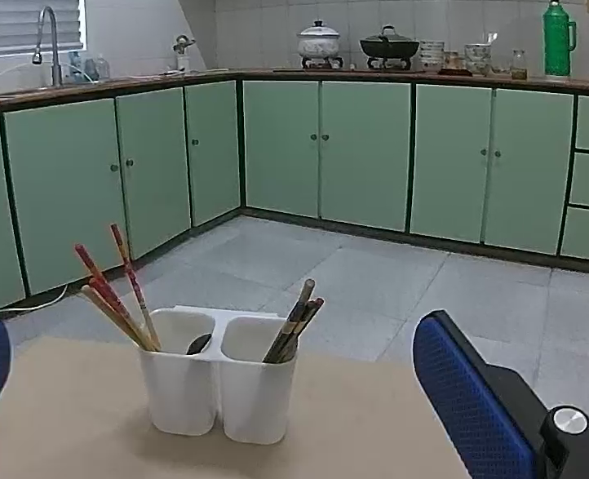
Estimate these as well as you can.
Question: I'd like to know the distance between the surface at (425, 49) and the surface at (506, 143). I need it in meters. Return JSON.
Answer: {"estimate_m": 0.58}

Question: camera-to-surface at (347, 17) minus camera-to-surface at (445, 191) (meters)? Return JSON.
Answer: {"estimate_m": 0.47}

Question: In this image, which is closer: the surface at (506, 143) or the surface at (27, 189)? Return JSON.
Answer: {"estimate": "surface at (27, 189)"}

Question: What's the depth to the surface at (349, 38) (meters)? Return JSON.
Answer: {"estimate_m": 2.72}

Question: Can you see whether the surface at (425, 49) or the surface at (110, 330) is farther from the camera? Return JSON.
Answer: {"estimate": "surface at (425, 49)"}

